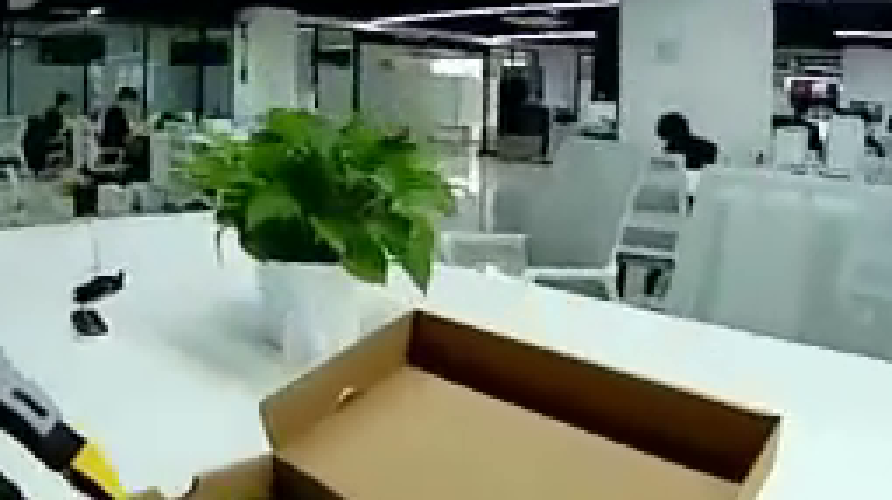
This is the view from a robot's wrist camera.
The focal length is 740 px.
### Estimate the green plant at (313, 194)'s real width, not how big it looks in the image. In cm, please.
17.9cm

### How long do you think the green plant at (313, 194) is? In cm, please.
34.0cm

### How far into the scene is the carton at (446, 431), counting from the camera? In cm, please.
48.2cm

